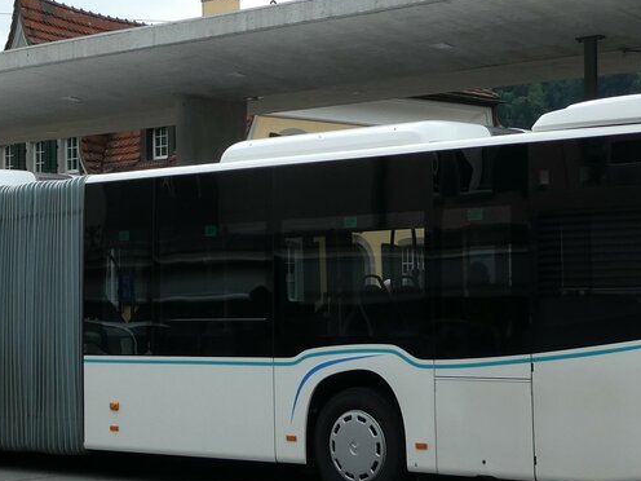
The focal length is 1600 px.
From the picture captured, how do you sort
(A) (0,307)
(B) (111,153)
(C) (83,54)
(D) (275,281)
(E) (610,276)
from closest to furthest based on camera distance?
(E) (610,276)
(D) (275,281)
(A) (0,307)
(C) (83,54)
(B) (111,153)

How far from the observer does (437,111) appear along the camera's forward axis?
167 feet

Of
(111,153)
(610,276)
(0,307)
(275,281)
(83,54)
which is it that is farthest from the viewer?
(111,153)

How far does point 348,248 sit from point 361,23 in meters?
5.51

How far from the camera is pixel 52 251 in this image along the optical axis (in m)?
16.3

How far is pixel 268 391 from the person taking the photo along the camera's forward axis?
46.1ft

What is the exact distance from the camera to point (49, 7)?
160ft

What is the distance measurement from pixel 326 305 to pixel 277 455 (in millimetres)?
1423

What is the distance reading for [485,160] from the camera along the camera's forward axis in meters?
12.7

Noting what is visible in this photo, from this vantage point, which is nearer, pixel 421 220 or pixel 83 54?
pixel 421 220

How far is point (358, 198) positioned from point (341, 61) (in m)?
7.82

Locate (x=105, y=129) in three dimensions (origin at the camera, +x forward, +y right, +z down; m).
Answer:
(29.22, -3.95, -2.02)

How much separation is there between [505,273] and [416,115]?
4005 cm

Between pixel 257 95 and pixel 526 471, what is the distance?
508 inches

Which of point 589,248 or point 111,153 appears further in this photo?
point 111,153

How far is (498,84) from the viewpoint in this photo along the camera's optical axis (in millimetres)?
23688

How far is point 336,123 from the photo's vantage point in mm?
49455

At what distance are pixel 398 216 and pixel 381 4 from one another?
16.1ft

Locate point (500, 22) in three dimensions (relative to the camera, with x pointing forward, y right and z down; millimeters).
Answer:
(18177, 2047, -2474)

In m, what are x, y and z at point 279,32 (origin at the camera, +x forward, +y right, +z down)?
(18.90, -0.48, -2.46)

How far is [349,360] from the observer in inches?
530

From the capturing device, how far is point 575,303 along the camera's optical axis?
12018 millimetres

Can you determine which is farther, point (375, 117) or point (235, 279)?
point (375, 117)
